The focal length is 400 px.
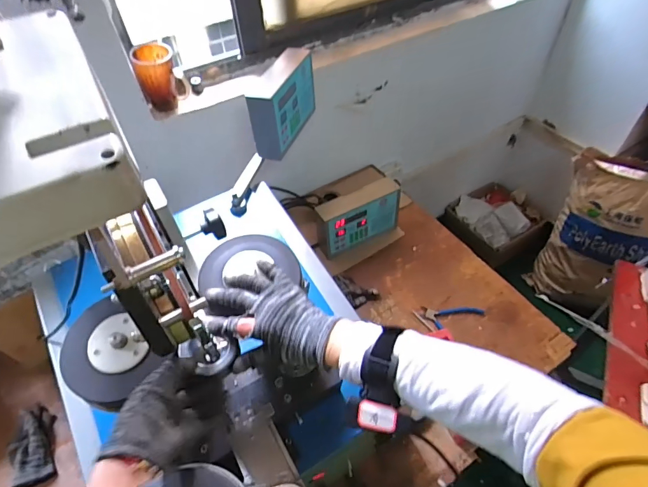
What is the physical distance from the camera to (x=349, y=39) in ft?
3.44

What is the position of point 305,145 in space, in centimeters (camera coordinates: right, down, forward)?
(-5.0, -26.9, 109.8)

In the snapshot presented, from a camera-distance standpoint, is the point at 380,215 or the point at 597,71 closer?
the point at 380,215

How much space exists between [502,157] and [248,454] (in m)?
1.59

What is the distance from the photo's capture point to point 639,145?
1250 millimetres

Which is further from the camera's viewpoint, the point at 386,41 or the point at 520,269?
the point at 520,269

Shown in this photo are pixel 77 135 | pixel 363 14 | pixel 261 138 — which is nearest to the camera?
pixel 77 135

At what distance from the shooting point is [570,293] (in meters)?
1.47

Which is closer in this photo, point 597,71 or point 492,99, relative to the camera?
point 597,71

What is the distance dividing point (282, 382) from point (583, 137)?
1.35 metres

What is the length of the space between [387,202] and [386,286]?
216 mm

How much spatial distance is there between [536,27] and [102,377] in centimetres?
155.1

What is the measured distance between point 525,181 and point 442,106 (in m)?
0.60

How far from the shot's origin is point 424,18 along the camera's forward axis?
3.652 feet

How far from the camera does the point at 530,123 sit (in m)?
1.55

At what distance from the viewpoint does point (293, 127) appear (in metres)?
0.90

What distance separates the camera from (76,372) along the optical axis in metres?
0.44

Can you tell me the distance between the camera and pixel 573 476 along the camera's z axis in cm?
24.9

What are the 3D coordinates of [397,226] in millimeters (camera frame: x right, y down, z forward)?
(207, -47, 1120)

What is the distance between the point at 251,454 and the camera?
1.697 feet

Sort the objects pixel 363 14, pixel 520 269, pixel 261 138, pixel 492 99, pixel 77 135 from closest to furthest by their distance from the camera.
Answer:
pixel 77 135, pixel 261 138, pixel 363 14, pixel 492 99, pixel 520 269

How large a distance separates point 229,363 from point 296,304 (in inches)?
4.09

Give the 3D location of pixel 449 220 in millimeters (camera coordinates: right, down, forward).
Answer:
(561, -101, 1780)
